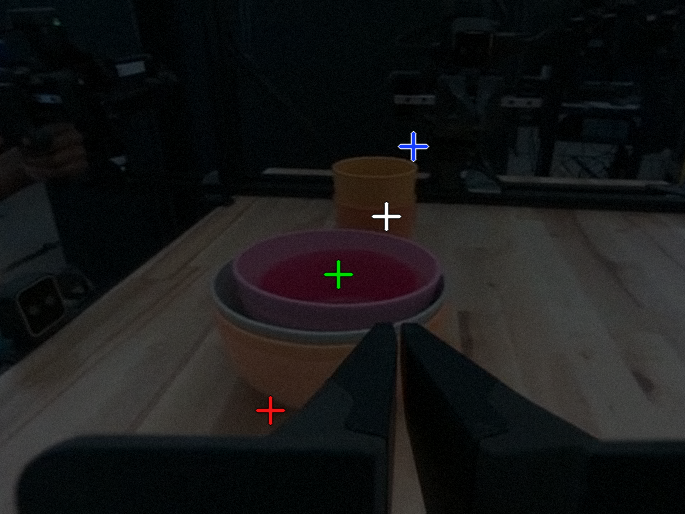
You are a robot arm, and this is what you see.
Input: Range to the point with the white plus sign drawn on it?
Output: That's 42 cm.
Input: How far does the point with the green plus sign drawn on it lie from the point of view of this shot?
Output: 40 cm from the camera.
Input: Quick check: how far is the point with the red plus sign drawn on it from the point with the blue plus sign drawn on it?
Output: I get 120 cm.
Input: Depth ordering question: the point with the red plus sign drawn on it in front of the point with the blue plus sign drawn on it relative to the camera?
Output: yes
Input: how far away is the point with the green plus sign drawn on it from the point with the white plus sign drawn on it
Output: About 7 cm apart.
